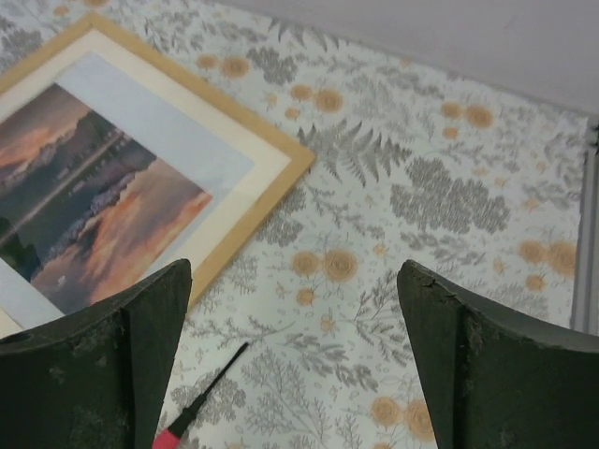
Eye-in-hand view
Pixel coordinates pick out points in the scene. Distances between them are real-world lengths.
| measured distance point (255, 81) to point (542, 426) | 21in |
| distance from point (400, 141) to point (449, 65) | 6in |
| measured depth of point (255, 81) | 21in |
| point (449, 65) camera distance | 21in |
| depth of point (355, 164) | 19in |
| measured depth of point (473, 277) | 17in |
